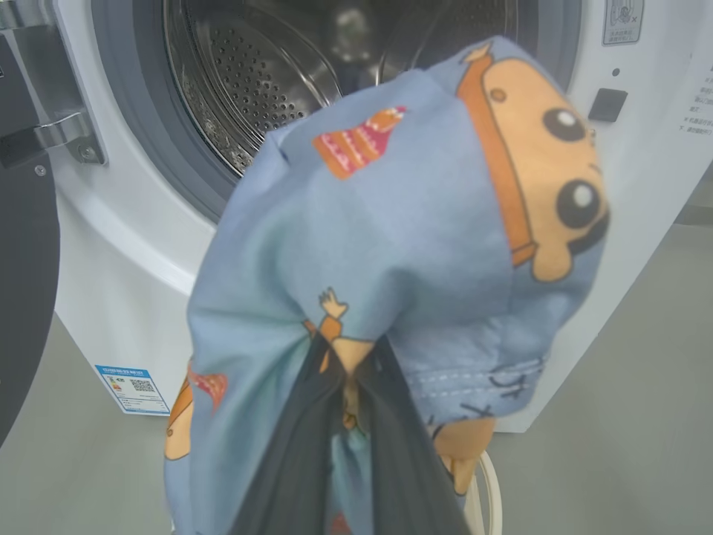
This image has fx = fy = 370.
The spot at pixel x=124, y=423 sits 49 cm from the camera.
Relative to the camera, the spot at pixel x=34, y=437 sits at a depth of 46 cm.
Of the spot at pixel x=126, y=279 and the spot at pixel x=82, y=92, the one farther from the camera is the spot at pixel x=126, y=279.
